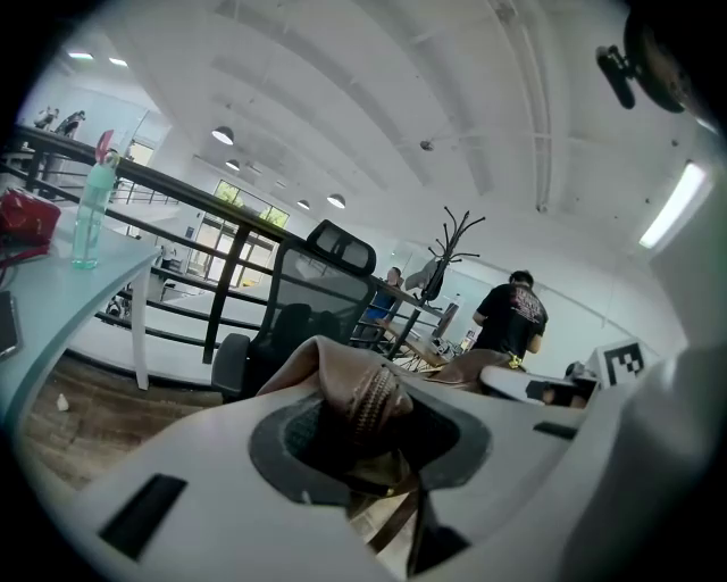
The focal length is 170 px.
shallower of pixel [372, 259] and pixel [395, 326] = pixel [372, 259]
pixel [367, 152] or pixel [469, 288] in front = pixel [367, 152]
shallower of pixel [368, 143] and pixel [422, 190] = pixel [368, 143]
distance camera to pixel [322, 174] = 13.8 ft
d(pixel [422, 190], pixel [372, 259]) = 12.8 ft
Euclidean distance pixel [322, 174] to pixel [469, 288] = 16.4 ft
